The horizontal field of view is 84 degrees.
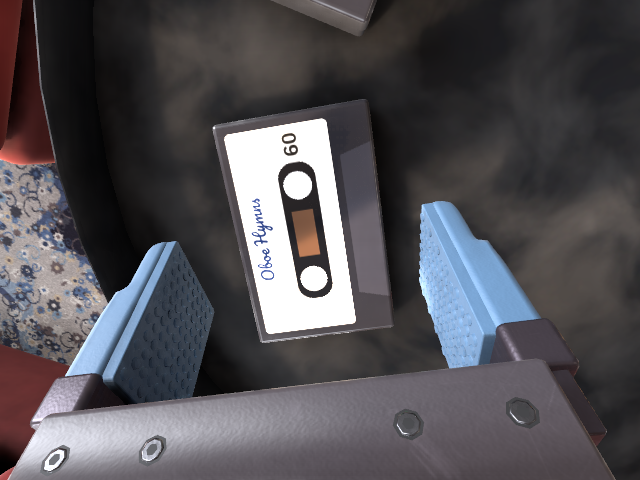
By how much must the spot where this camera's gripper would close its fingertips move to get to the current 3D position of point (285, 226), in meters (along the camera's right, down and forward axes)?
(-0.010, -0.014, 0.022)

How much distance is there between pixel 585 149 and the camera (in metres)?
0.150

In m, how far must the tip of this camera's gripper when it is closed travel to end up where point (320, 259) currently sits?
0.025

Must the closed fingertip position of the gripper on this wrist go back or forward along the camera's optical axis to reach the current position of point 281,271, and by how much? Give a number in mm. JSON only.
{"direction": "forward", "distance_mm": 27}

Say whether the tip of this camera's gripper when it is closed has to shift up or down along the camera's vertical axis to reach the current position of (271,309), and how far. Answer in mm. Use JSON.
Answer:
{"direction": "down", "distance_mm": 23}

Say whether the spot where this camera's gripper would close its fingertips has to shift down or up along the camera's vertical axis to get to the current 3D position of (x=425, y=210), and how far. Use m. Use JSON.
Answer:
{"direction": "up", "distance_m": 0.018}

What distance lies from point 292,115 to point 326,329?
95mm

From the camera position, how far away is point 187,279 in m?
0.124

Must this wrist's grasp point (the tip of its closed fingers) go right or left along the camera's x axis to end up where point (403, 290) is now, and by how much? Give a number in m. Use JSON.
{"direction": "right", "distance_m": 0.045}

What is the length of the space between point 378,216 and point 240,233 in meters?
0.060

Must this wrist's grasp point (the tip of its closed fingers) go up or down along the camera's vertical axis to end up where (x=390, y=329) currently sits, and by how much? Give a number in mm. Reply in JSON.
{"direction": "down", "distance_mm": 36}

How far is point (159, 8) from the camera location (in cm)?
14.3

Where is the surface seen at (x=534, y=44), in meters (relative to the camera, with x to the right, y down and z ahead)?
(0.085, -0.078, 0.141)

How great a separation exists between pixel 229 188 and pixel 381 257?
0.071 metres

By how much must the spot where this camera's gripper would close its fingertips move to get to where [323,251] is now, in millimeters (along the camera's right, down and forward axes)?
(6, -4, 24)

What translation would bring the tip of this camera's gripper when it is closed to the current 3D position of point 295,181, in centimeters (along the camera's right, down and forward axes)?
(-0.5, -3.3, 1.7)

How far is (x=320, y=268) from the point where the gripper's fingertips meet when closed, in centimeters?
2.7

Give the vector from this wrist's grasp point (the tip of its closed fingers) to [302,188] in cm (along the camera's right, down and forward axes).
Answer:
(-0.2, -3.0, 1.7)

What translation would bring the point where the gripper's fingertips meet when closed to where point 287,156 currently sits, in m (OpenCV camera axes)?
(-0.008, -0.043, 0.014)

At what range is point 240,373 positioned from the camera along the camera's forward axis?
185 mm
